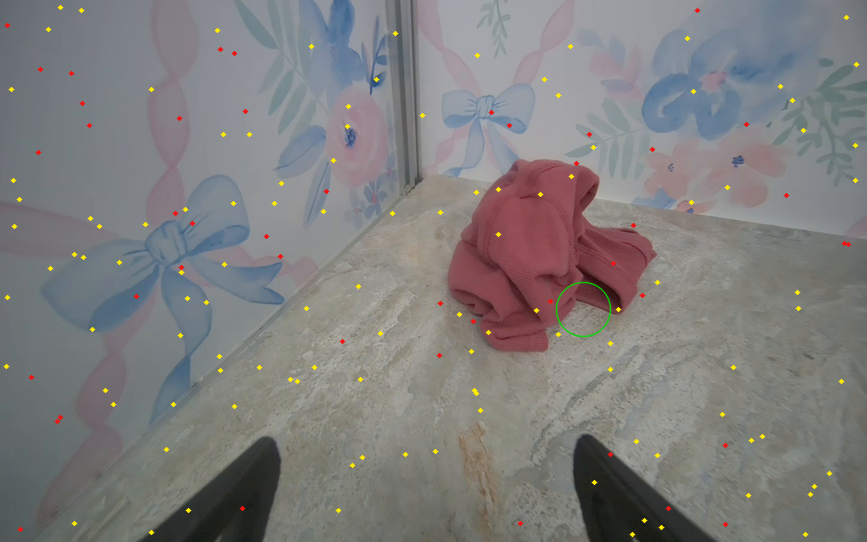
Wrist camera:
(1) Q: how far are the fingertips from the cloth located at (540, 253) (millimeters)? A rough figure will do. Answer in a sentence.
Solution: Measured at the fingertips, my distance to the cloth located at (540, 253) is 156 mm.
